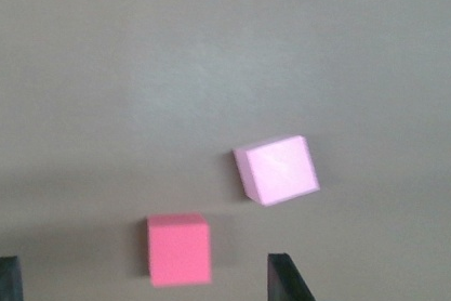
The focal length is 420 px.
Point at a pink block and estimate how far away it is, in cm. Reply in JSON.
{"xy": [178, 236], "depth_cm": 42.3}
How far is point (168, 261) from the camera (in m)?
0.421
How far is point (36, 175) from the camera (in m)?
0.468
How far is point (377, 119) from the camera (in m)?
0.506
